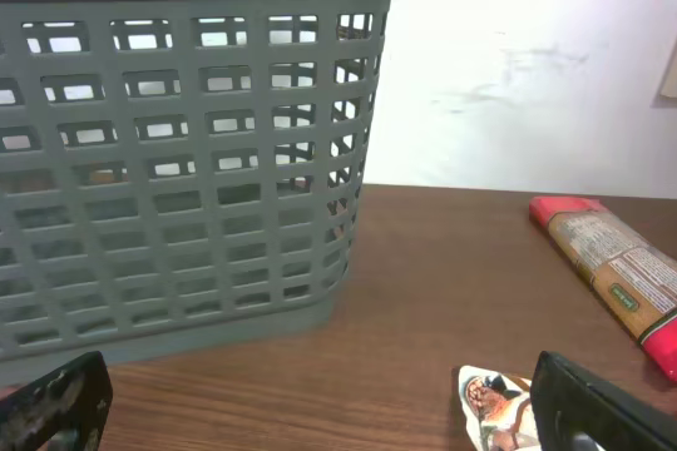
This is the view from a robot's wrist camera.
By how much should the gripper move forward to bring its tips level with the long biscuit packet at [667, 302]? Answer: 19.8 centimeters
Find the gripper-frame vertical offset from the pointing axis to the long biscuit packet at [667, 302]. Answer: 12.0 centimeters down
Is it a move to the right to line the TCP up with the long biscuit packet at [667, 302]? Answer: yes
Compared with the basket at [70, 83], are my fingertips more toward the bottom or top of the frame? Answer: bottom
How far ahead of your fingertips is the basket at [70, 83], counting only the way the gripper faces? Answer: 12.9 centimeters
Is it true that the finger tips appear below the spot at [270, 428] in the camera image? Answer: no
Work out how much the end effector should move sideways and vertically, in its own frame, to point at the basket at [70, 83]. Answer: 12.1 centimeters to the left, then 5.3 centimeters up
